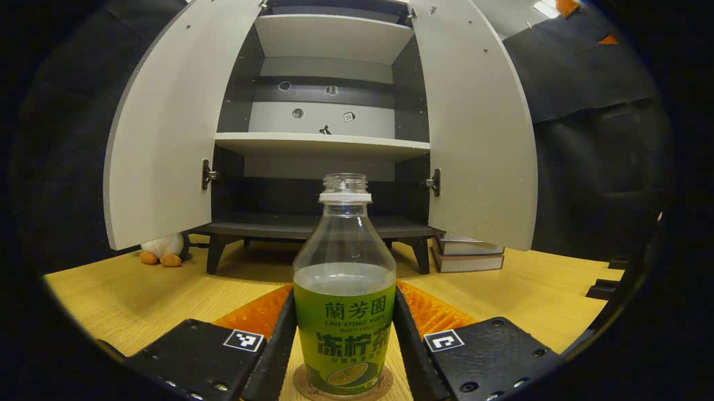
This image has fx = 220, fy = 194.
Question: Quick one: the point at (385, 112) nearer the lens than the point at (275, 26)?
Answer: No

Question: Depth of the point at (351, 344) from the viewer?
Answer: 9.4 cm

Question: How far into the scene is the point at (271, 155), counting from the camera?
Answer: 53.7 cm

